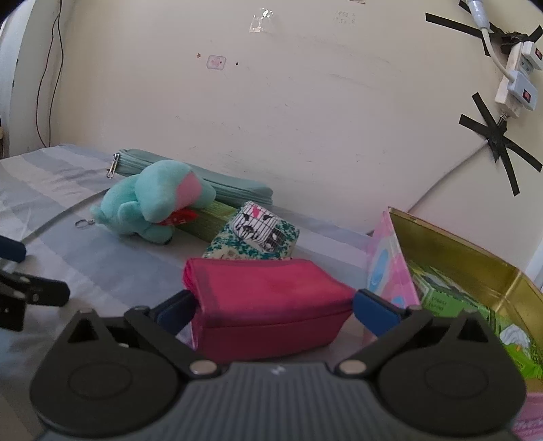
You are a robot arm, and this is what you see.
pink wallet position in the image: (267, 291)
pixel (328, 198) to the patterned small purse seen at (257, 231) dist (cm): 23.0
